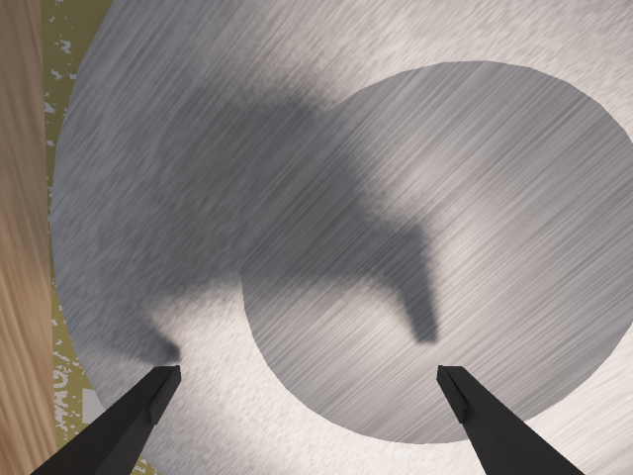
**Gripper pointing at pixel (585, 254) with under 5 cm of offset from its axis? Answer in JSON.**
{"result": false}

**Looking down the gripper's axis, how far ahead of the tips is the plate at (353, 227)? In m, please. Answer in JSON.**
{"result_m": 0.012}

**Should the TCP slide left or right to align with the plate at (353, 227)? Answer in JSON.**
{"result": "right"}

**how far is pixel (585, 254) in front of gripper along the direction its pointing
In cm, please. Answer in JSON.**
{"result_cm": 1.2}

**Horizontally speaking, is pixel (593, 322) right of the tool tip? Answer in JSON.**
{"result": true}

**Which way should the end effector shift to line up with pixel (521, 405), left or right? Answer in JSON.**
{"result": "right"}

